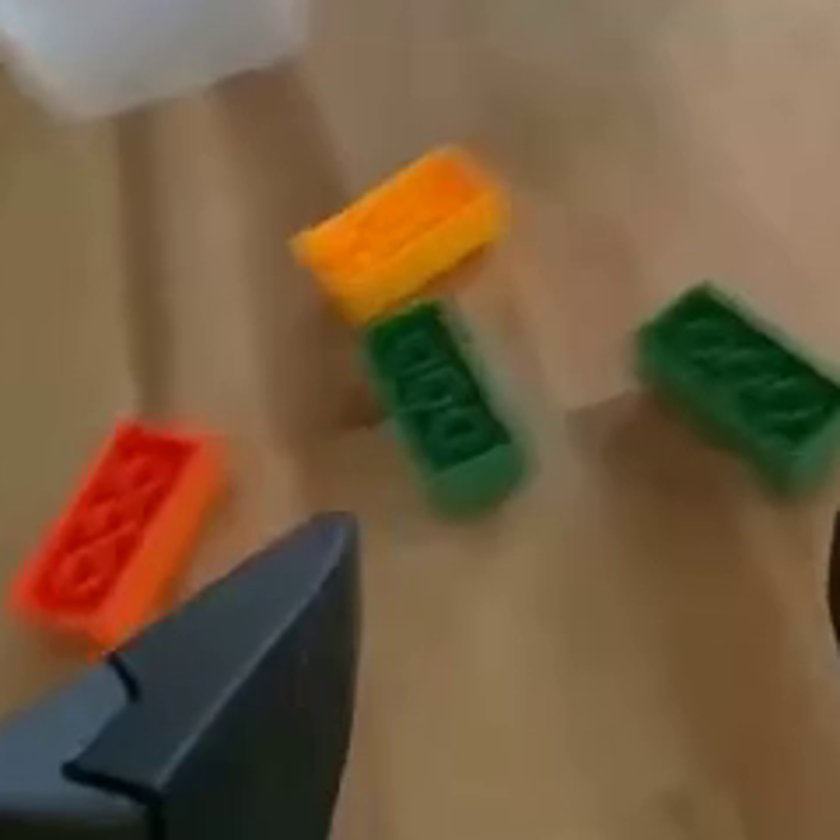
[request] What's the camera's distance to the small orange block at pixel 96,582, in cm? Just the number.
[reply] 31.5
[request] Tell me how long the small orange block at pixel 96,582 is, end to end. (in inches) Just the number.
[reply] 2.6
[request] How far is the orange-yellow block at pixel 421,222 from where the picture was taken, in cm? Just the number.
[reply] 38.4
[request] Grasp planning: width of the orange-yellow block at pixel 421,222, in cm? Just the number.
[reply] 3.7
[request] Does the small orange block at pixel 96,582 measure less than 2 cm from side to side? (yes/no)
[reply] no
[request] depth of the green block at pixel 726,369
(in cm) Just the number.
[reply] 33.0
